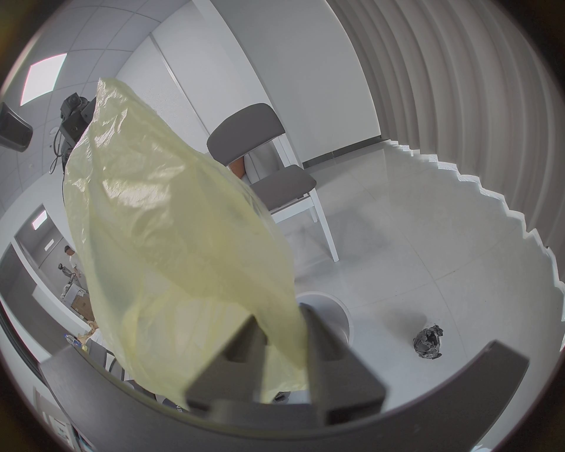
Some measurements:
camera-to-spot at <350, 168> minus camera-to-spot at <306, 214>?
Options: 0.26 meters | 0.17 meters

0.26 meters

whats closer to the camera the spot at <405, 117> or the spot at <317, 251>
Options: the spot at <317, 251> | the spot at <405, 117>

the spot at <317, 251>

Pick the nearer of the spot at <392, 138> and the spot at <322, 200>.
Options: the spot at <322, 200> | the spot at <392, 138>

the spot at <322, 200>

Camera distance of the spot at <389, 133>?
Options: 2.42 meters | 1.42 meters

1.42 meters

Roughly how far is the spot at <405, 117> from the spot at <389, 133> in the actual scene?
Options: 0.16 meters | 0.27 meters | 0.09 meters | 0.45 meters

0.45 meters

